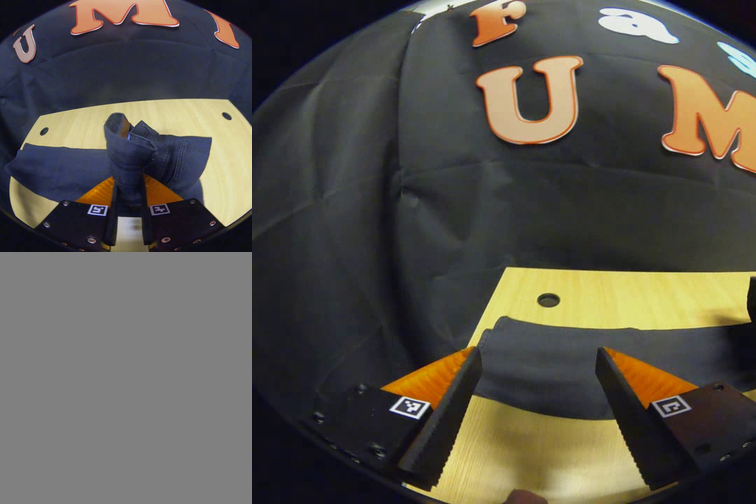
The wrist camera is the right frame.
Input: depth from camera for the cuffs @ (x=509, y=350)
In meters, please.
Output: Around 0.381 m
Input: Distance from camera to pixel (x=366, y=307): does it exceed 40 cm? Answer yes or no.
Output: Yes
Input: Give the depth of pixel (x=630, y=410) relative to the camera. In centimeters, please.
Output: Around 6.4 cm
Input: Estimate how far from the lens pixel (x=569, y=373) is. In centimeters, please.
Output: Around 31.5 cm
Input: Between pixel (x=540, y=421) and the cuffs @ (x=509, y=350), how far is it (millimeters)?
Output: Around 167 mm
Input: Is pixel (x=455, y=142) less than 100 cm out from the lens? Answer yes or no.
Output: Yes
